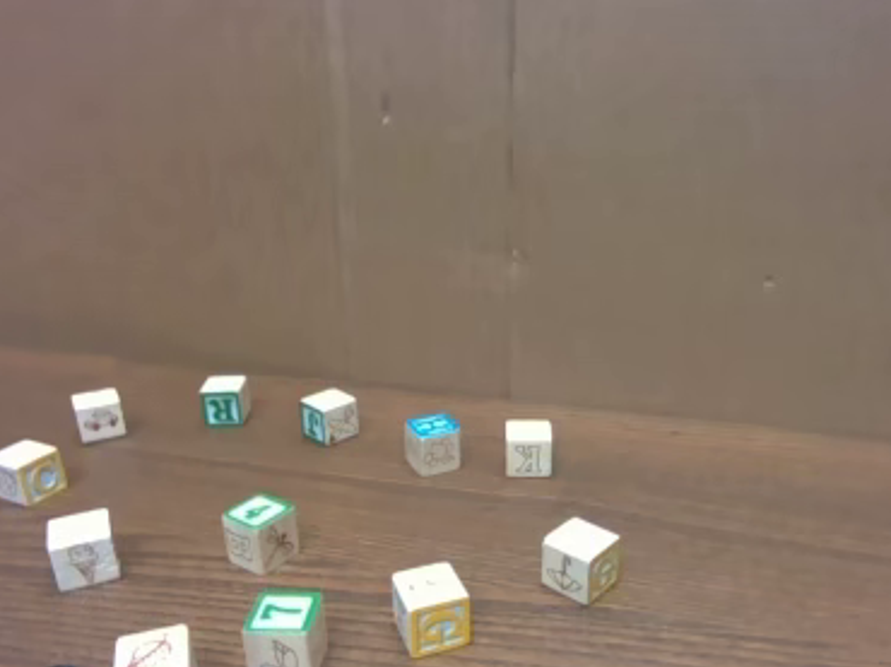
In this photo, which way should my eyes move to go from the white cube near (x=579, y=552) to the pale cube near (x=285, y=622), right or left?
left

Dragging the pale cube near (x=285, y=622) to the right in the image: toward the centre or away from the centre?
toward the centre

